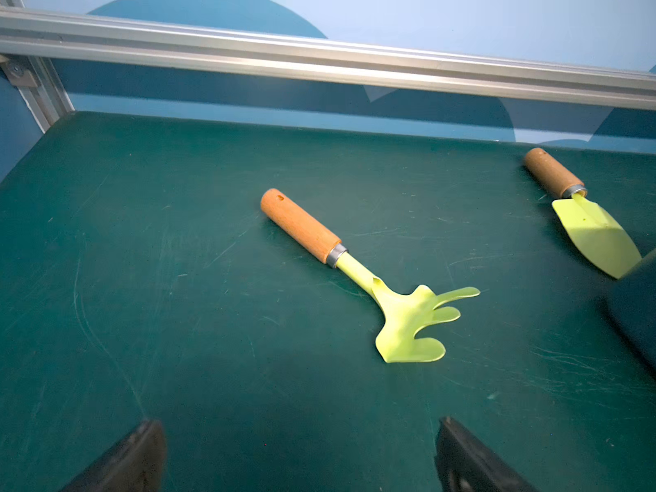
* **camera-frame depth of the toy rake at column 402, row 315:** 19 centimeters.
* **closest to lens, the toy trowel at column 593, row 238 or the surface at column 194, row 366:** The surface at column 194, row 366.
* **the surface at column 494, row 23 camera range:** 35 centimeters.
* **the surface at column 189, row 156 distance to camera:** 29 centimeters.
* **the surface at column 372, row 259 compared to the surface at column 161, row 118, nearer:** The surface at column 372, row 259.
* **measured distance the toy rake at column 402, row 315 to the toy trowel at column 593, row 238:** 22 centimeters.
